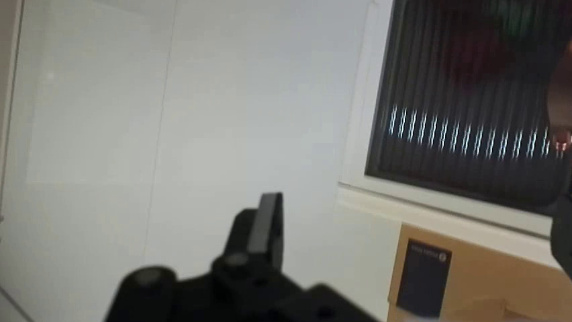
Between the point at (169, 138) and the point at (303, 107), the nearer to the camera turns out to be the point at (303, 107).
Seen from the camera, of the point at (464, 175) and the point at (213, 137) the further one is the point at (213, 137).
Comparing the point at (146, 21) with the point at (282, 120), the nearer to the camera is the point at (282, 120).
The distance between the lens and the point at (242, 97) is 113.8 cm.
